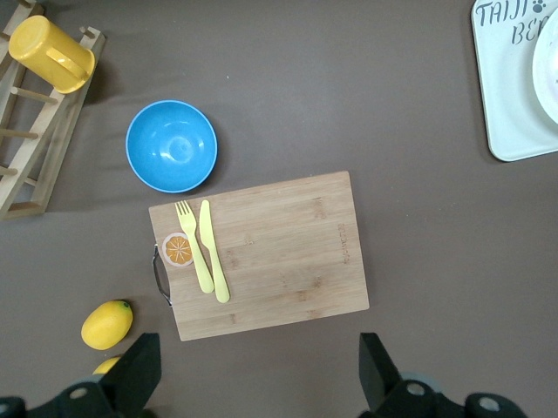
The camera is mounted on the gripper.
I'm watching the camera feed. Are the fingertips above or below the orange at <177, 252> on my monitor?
below
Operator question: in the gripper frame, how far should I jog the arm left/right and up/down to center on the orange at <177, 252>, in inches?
6.4 in to the left, 1.4 in down
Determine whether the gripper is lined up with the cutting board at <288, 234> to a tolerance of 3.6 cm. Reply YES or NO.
YES
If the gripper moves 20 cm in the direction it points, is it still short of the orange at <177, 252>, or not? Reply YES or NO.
YES
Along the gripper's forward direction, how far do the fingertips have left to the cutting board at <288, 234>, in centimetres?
39.0 cm
